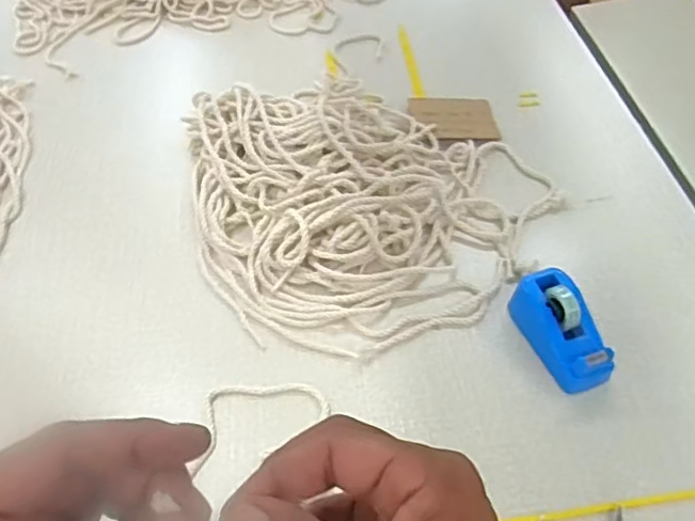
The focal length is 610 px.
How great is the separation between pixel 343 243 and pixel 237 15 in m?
0.542

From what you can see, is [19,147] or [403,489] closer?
[403,489]

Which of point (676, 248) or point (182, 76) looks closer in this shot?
point (676, 248)

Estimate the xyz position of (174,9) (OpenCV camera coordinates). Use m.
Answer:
(-0.287, -0.418, 1.002)

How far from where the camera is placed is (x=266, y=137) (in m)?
0.763

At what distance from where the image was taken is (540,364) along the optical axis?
610mm

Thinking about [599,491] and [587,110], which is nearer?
[599,491]

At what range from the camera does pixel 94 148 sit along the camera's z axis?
0.812 meters

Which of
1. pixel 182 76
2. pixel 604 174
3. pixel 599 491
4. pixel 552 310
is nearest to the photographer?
pixel 599 491

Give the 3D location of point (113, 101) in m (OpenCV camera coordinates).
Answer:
(-0.341, -0.231, 0.878)

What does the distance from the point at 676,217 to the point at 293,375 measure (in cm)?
49.2

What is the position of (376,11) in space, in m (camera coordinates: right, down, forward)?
(0.048, -0.413, 1.004)

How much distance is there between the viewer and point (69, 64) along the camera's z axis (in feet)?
3.018

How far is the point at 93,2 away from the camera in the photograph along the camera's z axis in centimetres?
99.8

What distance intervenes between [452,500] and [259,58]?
33.88 inches

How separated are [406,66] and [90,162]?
469mm

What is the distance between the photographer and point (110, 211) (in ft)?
2.434

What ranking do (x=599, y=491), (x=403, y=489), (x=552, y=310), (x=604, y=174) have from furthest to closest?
(x=604, y=174)
(x=552, y=310)
(x=599, y=491)
(x=403, y=489)

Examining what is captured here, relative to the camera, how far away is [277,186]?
2.439 feet

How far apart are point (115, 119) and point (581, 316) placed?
66.5cm

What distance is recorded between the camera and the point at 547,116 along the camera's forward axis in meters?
0.836

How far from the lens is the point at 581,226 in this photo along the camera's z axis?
72.4 centimetres

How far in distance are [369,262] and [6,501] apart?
20.50 inches
